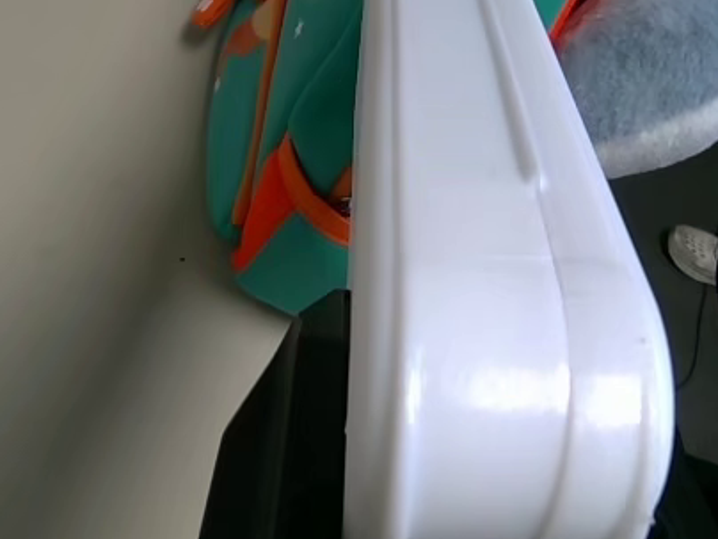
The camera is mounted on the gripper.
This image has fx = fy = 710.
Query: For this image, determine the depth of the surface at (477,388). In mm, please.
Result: 71 millimeters, roughly.
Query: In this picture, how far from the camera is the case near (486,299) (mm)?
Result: 76 millimeters.
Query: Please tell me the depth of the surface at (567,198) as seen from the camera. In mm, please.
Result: About 90 millimeters.
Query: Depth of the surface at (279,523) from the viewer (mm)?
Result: I'd say 77 millimeters.
